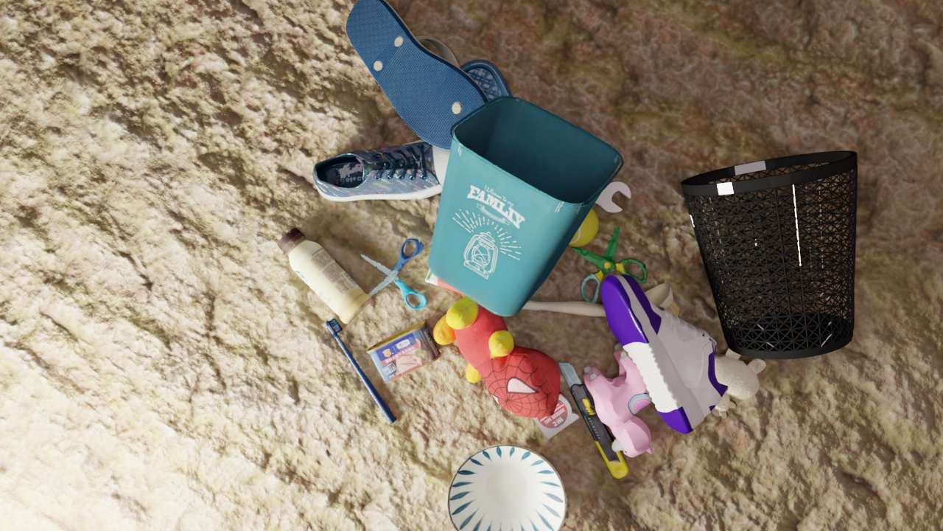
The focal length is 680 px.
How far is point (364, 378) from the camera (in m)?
1.052
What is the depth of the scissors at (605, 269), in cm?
103.2
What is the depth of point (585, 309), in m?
0.979
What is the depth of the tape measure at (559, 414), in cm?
104.7
